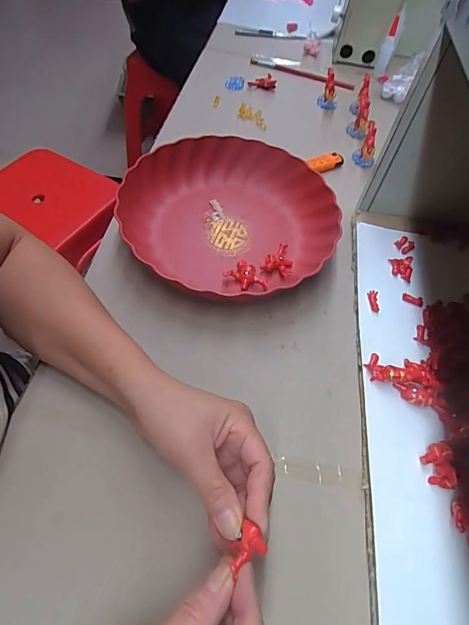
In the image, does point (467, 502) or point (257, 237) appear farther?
point (257, 237)

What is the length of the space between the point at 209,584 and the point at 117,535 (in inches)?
4.64

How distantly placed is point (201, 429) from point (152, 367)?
69mm

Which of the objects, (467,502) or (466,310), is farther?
(466,310)

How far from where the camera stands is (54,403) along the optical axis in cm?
33.0

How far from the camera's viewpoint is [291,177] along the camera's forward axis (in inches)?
19.52

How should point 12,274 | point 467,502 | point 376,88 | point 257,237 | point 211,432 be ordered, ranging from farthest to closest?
point 376,88, point 257,237, point 12,274, point 467,502, point 211,432

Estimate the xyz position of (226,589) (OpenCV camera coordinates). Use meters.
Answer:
(-0.005, 0.157, 0.209)

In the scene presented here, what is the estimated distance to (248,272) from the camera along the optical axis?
413 millimetres

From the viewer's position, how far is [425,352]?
1.221ft

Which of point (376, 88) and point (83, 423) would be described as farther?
point (376, 88)

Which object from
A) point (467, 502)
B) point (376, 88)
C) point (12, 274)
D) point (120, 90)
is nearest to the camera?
point (467, 502)

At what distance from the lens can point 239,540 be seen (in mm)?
227

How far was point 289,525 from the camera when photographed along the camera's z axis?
0.978 ft

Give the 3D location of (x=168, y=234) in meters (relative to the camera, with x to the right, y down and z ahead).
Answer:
(-0.080, -0.095, 0.453)

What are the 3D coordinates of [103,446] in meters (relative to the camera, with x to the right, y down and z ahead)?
(-0.112, 0.115, 0.317)

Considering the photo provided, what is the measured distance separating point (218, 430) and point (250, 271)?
20.0 centimetres

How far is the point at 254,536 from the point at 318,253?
301 mm

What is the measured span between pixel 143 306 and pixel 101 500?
19.2 cm

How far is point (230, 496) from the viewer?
0.24m

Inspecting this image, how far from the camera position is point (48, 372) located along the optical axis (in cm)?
34.8

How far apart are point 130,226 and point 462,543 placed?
427 millimetres

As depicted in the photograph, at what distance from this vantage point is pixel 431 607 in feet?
0.87
